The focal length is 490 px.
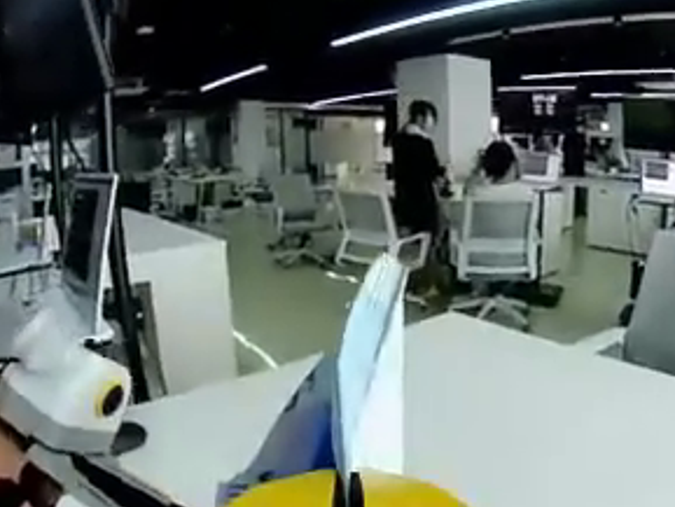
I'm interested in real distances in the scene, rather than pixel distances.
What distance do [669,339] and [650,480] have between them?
1.03 m

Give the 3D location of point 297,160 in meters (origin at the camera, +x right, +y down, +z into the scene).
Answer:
(-0.454, -1.075, 5.596)

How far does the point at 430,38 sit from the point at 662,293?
5.07 m

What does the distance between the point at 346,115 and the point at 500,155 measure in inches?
122.33

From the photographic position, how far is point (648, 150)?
274.0cm

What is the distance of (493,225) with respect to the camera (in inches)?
114.78

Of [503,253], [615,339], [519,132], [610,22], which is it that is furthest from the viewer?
[610,22]

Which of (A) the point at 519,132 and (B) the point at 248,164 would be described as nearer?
(A) the point at 519,132

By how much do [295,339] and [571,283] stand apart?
2579 millimetres

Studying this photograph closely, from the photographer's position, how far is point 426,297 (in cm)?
365.9

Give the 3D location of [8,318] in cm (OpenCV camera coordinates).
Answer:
(-61.3, 12.4, 76.6)

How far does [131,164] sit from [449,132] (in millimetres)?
3760

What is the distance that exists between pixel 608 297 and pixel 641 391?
134.72 inches

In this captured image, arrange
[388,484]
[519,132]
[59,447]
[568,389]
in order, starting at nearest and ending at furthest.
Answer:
1. [388,484]
2. [59,447]
3. [568,389]
4. [519,132]

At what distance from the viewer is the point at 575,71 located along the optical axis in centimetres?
511.1

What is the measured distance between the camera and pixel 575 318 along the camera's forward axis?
334.4 cm

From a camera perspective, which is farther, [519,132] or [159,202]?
[159,202]

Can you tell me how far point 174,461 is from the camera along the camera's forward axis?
0.63 metres

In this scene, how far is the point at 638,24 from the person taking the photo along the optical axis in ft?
14.50

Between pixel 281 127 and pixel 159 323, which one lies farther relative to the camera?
pixel 281 127

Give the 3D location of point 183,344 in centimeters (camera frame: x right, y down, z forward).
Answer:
(-71.8, 42.6, 220.1)

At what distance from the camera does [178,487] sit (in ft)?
1.87

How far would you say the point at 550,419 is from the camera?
0.69 meters
